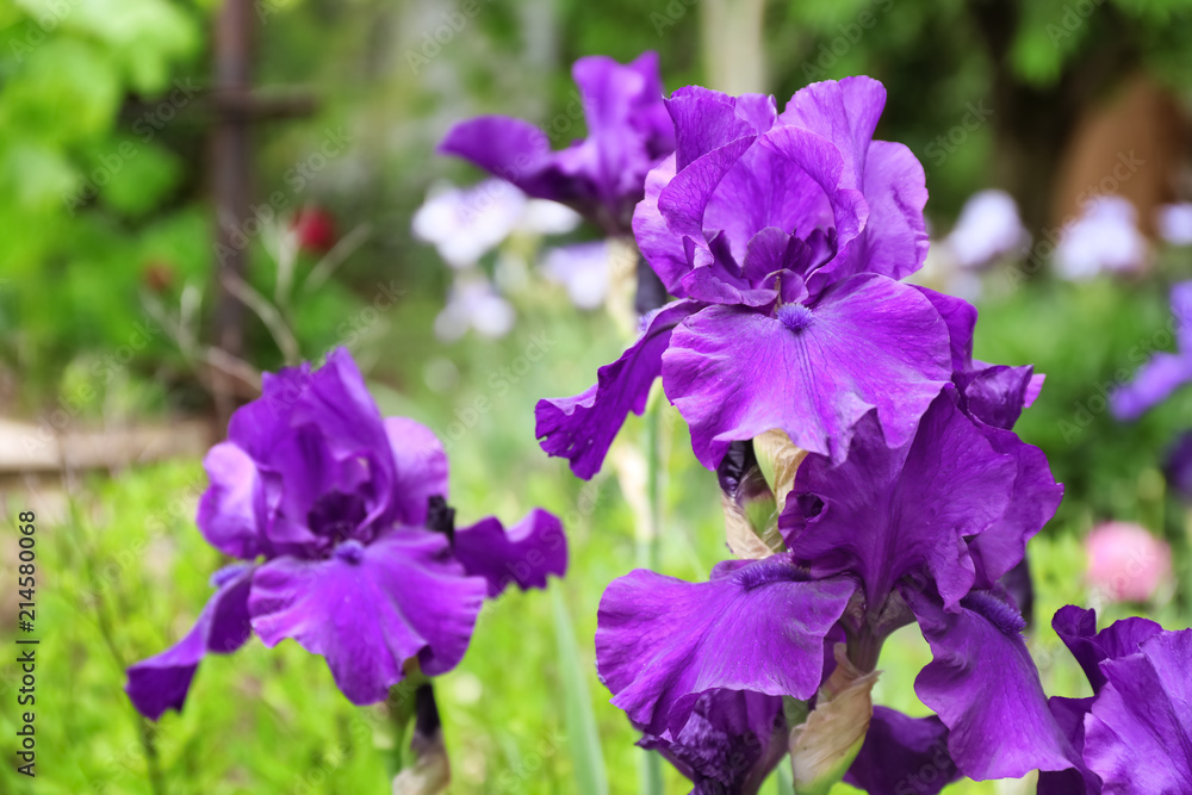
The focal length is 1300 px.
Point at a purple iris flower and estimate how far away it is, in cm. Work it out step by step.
Pixel: (864, 594)
Endpoints: (596, 654), (1057, 504)
Size in pixels = √((1057 - 596)² + (654 - 504)²) = 485 px
Real size ≈ 12.2 cm
Distance from the camera = focal length · real size / size in pixels = 1300 · 12.2 / 485 = 32.7 cm
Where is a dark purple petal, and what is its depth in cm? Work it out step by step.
Pixel: (808, 368)
Endpoints: (668, 392), (947, 347)
Size in pixels = √((947 - 668)² + (392 - 347)²) = 283 px
Real size ≈ 7.0 cm
Distance from the camera = focal length · real size / size in pixels = 1300 · 7.0 / 283 = 32.2 cm
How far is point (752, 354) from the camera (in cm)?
32.6
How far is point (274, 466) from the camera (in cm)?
39.2
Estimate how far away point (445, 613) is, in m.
0.37
